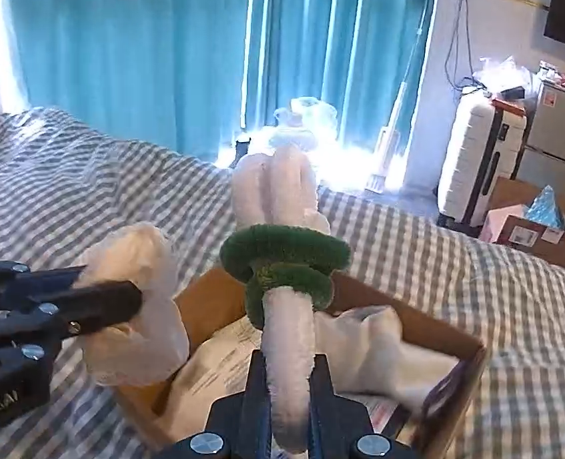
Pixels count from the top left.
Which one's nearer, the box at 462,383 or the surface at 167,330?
the surface at 167,330
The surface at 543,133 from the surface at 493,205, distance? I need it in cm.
40.3 cm
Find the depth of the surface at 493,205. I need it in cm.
166.4 cm
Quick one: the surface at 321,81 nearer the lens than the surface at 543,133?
no
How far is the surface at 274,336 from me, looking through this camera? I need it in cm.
11.2 cm
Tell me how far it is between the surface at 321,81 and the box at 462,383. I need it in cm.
213.5 cm
